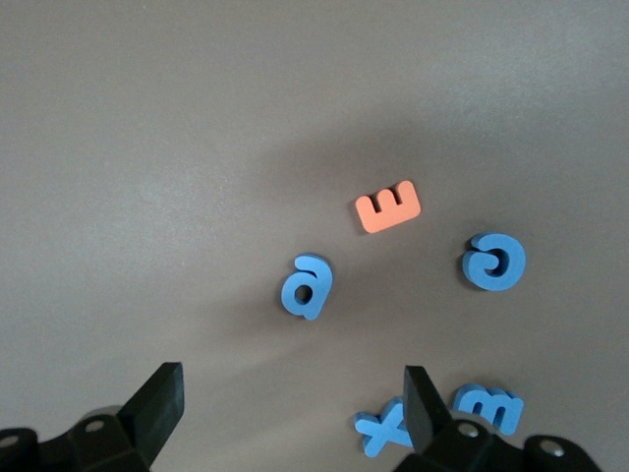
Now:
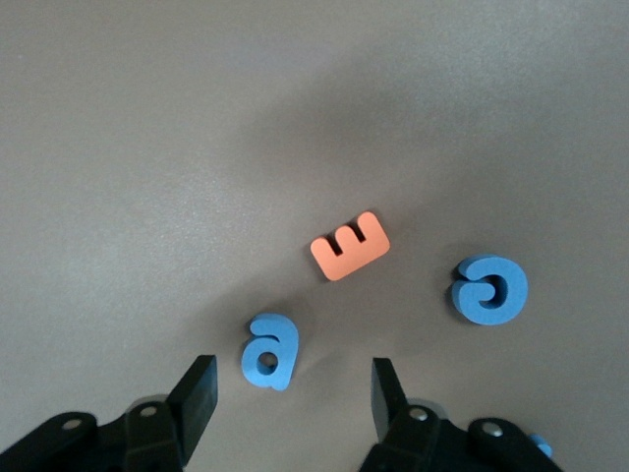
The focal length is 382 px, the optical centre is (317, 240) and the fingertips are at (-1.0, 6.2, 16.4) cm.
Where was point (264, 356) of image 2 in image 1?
[302, 288]
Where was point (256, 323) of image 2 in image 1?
[299, 258]
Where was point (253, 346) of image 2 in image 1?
[294, 278]
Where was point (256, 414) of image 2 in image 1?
[287, 338]
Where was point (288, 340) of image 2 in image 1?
[324, 277]
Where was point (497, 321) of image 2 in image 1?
[497, 288]
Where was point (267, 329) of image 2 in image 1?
[308, 266]
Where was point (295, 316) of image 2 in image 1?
[332, 258]
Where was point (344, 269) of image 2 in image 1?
[380, 225]
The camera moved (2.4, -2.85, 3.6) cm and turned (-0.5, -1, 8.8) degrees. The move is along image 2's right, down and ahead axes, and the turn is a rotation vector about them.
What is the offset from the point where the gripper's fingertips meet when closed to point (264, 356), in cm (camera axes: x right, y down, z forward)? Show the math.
In image 1: (302, 288)
Lens distortion: small
Without the rotation = (302, 288) rotated by (0.5, 1, -8.8) degrees = (316, 286)
Parallax in y = 286 - 356 = -70 px
Pixels from centre = 286 - 240 = 46 px
Depth = (focal length × move down - pixels from centre × move ahead) / parallax = (382 × (-2.85) - 46 × 3.6) / (-70) = (-1088.7 - 165.6) / (-70) = -1254.3 / (-70) = 17.9 cm
Right of the camera = (x - centre x) × depth / focal length = (264 - 317) × 17.9 / 382 = -2.5 cm
Down from the camera = (y - centre y) × depth / focal length = (356 - 240) × 17.9 / 382 = 5.4 cm
From the fingertips = (right, down, depth) - fingertips = (-2.5, 5.4, 17.9) - (-1.0, 6.2, 16.4) = (-1.5, -0.8, 1.5) cm
If I closed now, would that point be between the fingertips? no
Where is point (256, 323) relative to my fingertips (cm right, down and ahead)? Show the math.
In image 1: (299, 258)
Lens distortion: small
Without the rotation = (299, 258) rotated by (0.5, 1, -8.8) degrees = (308, 257)
Parallax in y = 257 - 323 = -66 px
Pixels from centre = 257 - 240 = 17 px
Depth = (focal length × move down - pixels from centre × move ahead) / parallax = (382 × (-2.85) - 17 × 3.6) / (-66) = (-1088.7 - 61.2) / (-66) = -1149.9 / (-66) = 17.4 cm
Right of the camera = (x - centre x) × depth / focal length = (256 - 317) × 17.4 / 382 = -2.8 cm
Down from the camera = (y - centre y) × depth / focal length = (323 - 240) × 17.4 / 382 = 3.8 cm
From the fingertips = (right, down, depth) - fingertips = (-2.8, 3.8, 17.4) - (-1.0, 6.2, 16.4) = (-1.8, -2.4, 1.0) cm
If I closed now, would that point be between the fingertips? no
